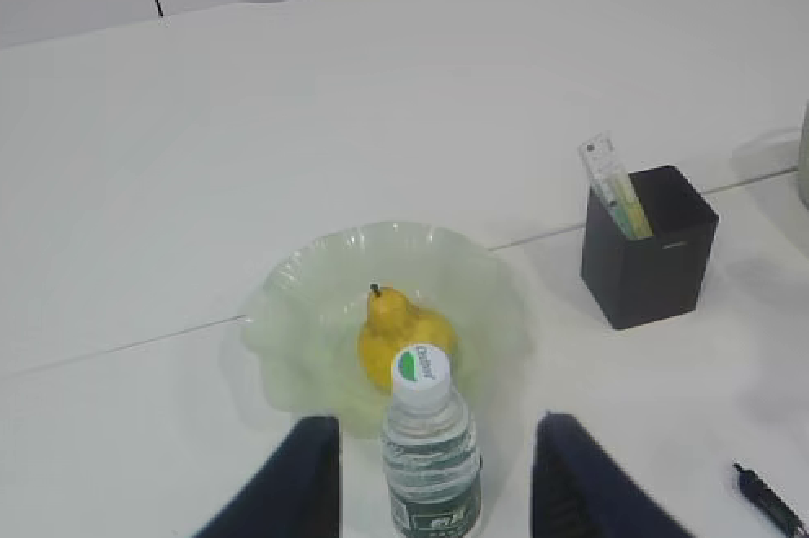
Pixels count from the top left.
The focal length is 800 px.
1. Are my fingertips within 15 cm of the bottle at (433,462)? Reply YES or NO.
NO
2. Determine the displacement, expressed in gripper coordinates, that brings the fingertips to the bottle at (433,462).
right: 0.3 cm, down: 19.4 cm, forward: 28.0 cm
